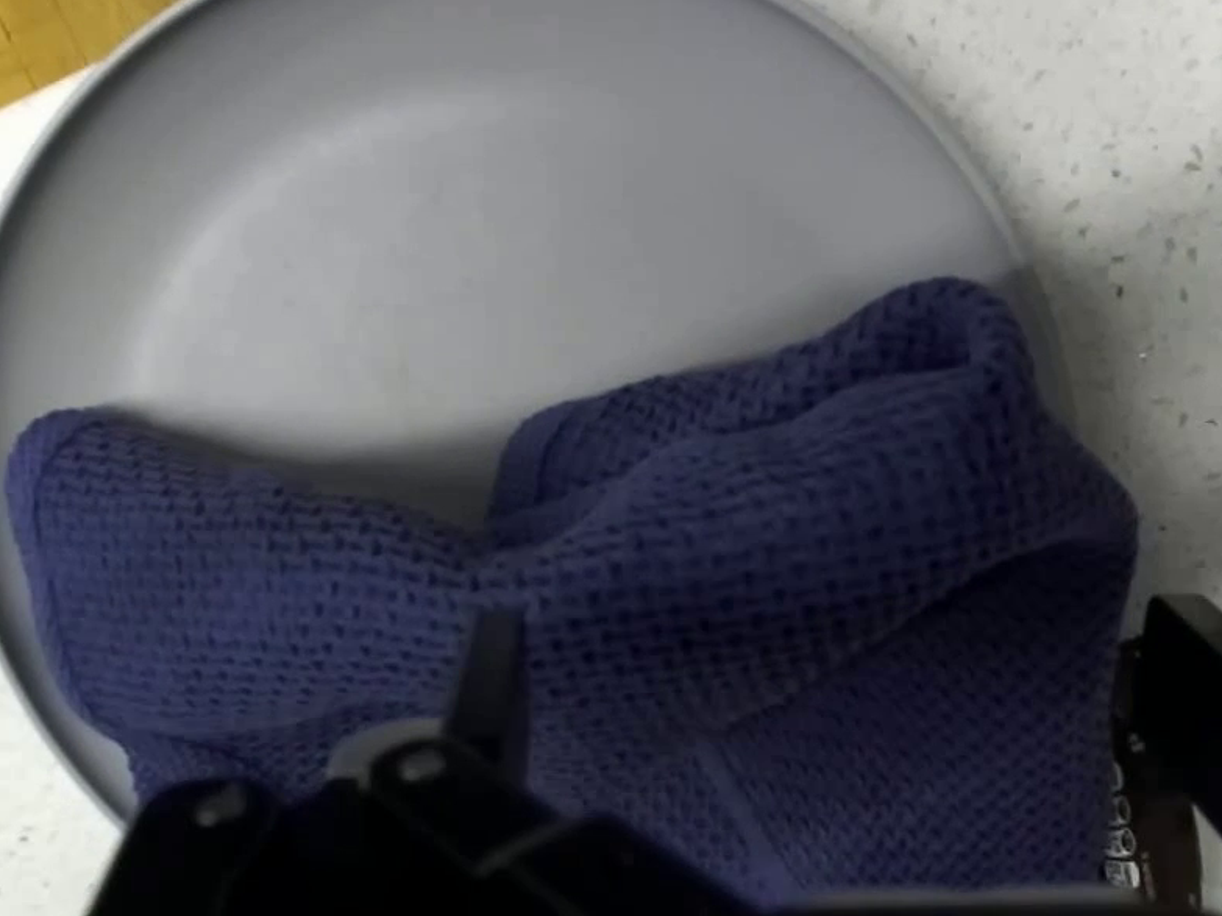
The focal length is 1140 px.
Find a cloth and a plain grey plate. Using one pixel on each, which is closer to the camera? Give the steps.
Cloth: pixel (806, 540), depth ≈ 17.9 cm
Plain grey plate: pixel (417, 200), depth ≈ 25.8 cm
Comparison: 17.9 < 25.8
Answer: cloth
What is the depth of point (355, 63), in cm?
24.6
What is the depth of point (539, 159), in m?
0.253
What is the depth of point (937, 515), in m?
0.178
